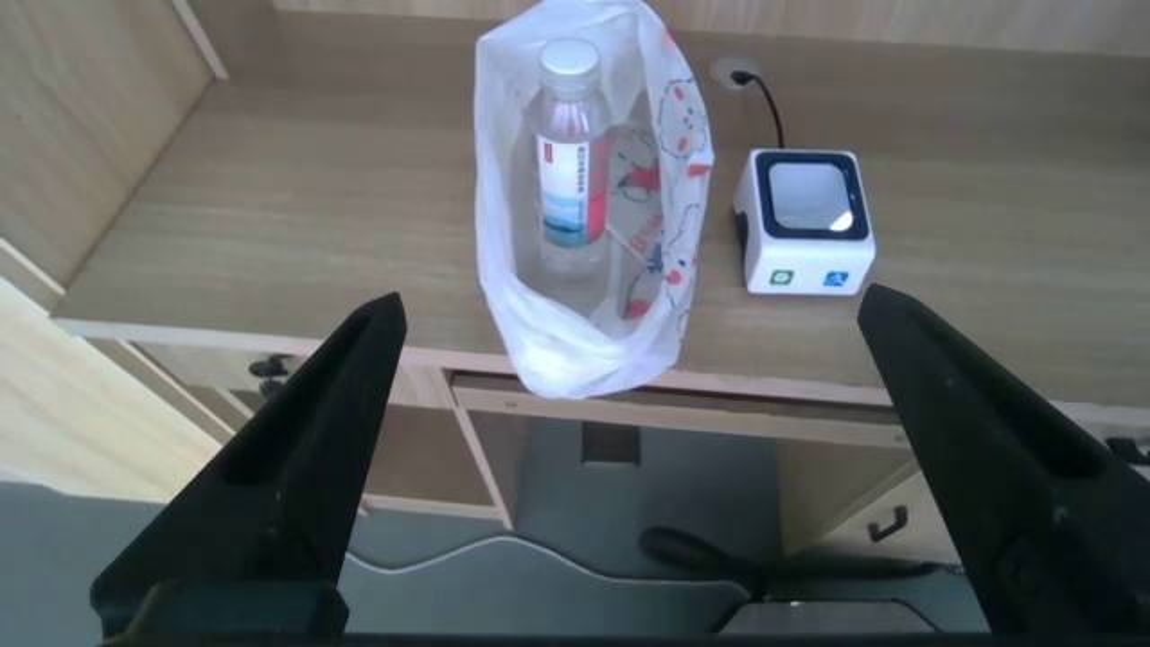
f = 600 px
(1) Can you tell me if the bottle is too wide for a gripper that opens to 100 mm? True or false?
Solution: False.
(2) Please state whether the bag at (588,356) is down or up from the bottle in the image frame.
Solution: Down.
